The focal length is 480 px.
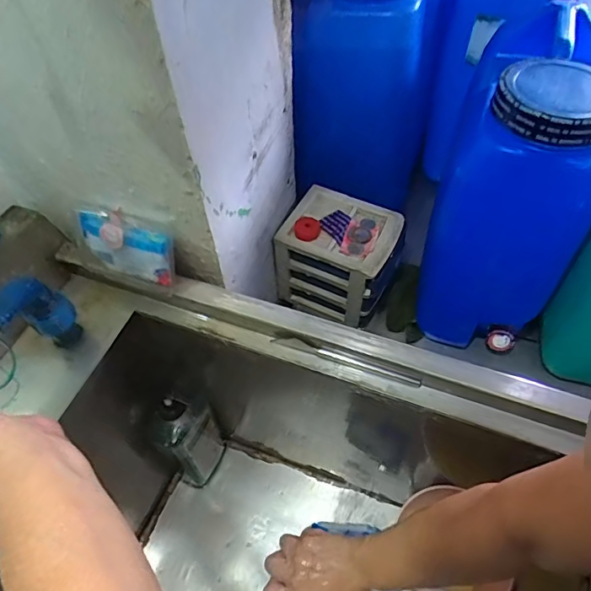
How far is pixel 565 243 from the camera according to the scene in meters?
0.52

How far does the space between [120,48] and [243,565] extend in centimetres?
70.6

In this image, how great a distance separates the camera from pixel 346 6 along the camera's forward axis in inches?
24.61

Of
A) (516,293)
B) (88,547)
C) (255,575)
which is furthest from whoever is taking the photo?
(255,575)

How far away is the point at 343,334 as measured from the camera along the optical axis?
0.50 metres

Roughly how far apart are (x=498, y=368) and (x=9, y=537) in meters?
0.67

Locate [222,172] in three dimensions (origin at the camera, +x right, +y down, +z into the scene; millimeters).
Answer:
(-75, -128, 501)

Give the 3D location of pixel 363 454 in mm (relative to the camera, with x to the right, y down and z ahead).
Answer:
(125, 288, 857)

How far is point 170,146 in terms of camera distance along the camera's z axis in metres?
0.43

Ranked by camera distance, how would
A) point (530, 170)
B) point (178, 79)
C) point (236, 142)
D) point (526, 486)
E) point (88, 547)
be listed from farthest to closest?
point (236, 142) > point (530, 170) > point (178, 79) > point (526, 486) > point (88, 547)

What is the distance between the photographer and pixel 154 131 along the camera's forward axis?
1.399 ft

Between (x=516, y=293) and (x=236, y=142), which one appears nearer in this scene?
(x=236, y=142)

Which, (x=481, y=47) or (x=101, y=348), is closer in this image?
(x=101, y=348)

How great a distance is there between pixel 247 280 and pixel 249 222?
0.274 ft

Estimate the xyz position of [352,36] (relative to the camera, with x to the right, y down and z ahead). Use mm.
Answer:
(80, -355, 657)

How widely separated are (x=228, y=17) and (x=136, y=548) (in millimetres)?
426

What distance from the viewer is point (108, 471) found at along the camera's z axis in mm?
772

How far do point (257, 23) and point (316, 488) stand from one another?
0.68 meters

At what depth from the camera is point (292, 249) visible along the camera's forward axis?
704mm

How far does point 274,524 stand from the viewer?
30.46 inches

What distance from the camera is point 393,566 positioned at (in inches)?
17.73

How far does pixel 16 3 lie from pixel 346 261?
1.489ft
